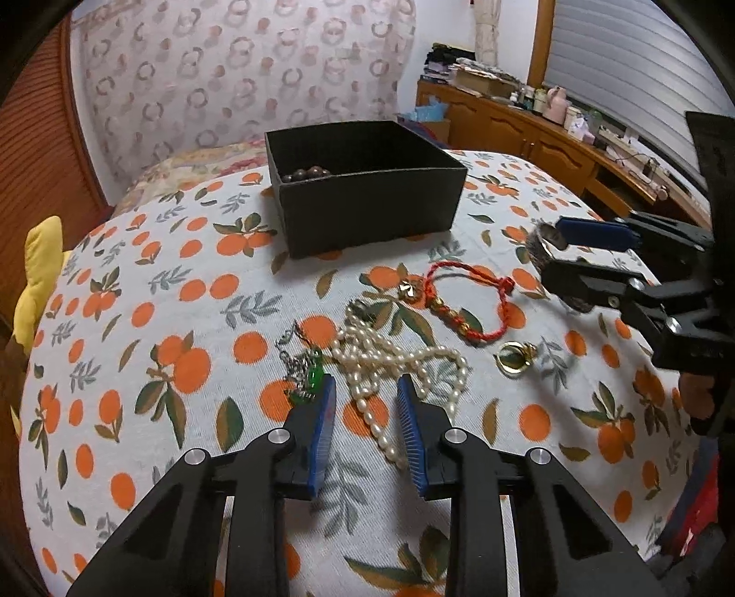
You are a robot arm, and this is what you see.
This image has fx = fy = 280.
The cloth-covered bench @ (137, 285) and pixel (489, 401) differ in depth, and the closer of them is pixel (489, 401).
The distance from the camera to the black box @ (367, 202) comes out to seventeen centimetres.
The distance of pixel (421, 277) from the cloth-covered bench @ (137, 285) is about twenty-one centimetres.
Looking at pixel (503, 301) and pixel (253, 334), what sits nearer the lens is pixel (253, 334).
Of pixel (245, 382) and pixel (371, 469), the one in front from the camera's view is pixel (371, 469).
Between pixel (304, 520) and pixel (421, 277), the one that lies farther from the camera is pixel (421, 277).
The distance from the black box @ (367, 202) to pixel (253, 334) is ten centimetres.
